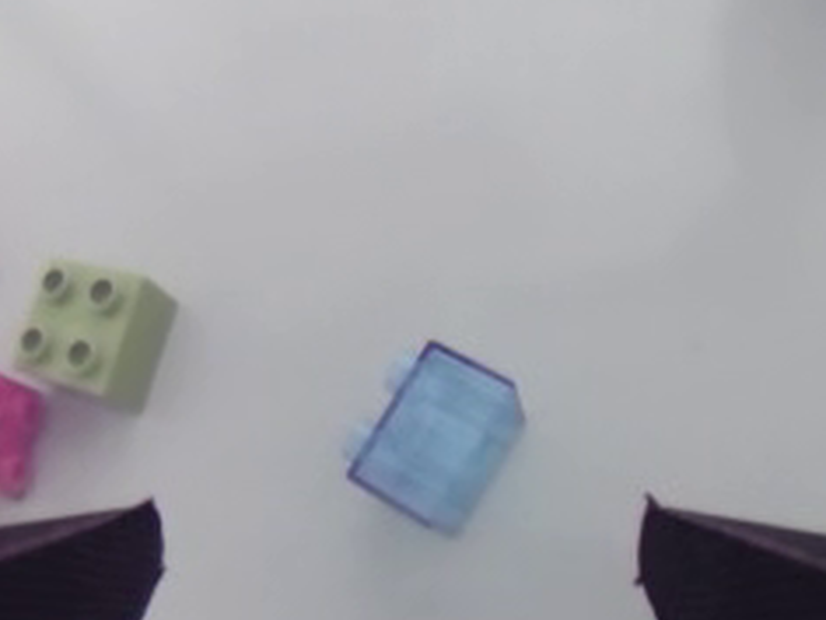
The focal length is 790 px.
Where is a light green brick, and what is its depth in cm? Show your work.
Position in the image: (99, 320)
Opposite edges: (74, 391), (116, 272)
Apparent size = √((116 − 74)² + (391 − 272)²) = 126 px
Real size ≈ 3.0 cm
Distance = focal length × real size / apparent size = 790 × 3.0 / 126 = 18.8 cm
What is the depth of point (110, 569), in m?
0.09
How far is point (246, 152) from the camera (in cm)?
21.3
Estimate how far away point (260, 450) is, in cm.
18.4
